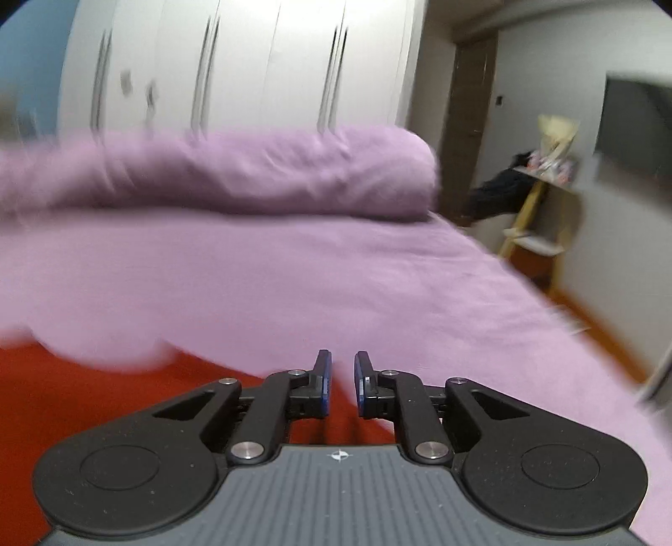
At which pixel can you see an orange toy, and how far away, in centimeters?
no orange toy visible
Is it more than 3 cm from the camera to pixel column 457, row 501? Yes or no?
yes
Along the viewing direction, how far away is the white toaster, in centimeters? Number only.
not in view
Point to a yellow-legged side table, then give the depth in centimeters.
column 537, row 219, 173.4 cm
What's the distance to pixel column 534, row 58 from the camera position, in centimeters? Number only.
155.7
